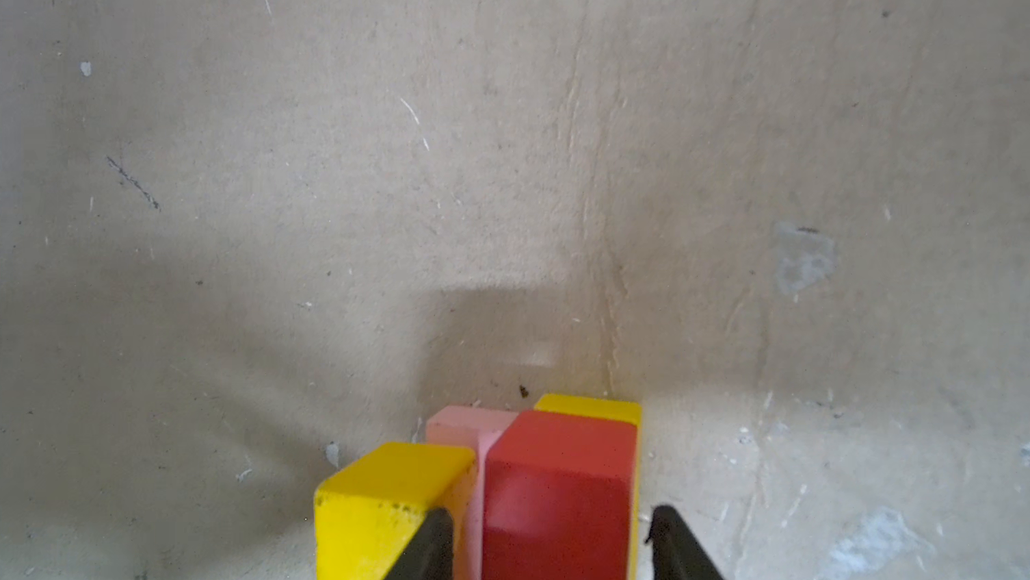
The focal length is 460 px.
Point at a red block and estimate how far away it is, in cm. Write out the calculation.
Pixel: (560, 465)
Edges: (483, 545), (628, 554)
Span in pixels = sqrt((628 - 483)^2 + (554 - 545)^2) = 145 px
Physical span: about 2.9 cm
Distance = focal length * physical span / span in pixels = 460 * 2.9 / 145 = 9.2 cm
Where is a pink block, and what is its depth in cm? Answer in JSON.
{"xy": [469, 427], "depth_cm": 12.4}
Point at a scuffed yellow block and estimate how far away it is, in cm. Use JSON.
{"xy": [373, 502], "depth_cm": 9.7}
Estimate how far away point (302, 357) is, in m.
0.155
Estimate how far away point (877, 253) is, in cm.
11.7
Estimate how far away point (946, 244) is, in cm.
11.4
